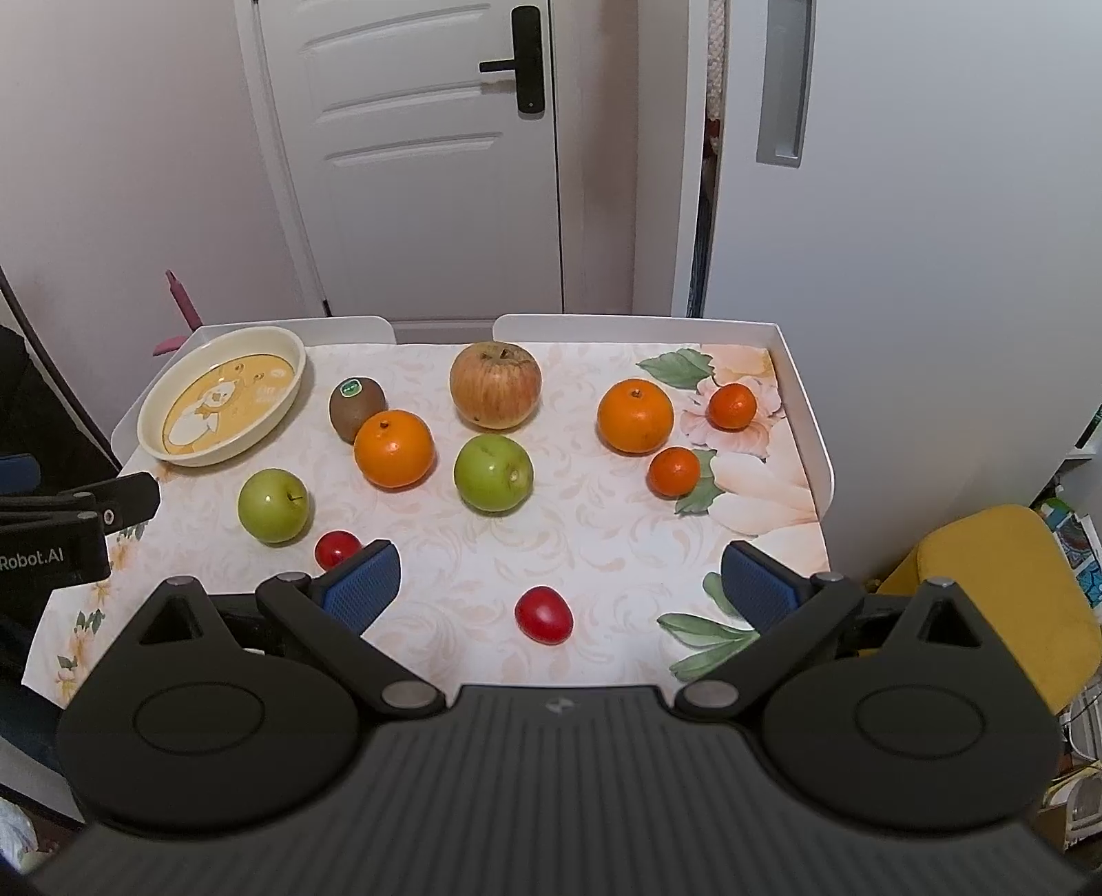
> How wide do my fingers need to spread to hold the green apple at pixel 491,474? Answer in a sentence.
I'd estimate 54mm.
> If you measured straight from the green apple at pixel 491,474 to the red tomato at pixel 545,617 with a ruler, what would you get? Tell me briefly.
Around 102mm.
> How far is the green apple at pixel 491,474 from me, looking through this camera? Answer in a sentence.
It's 334mm away.
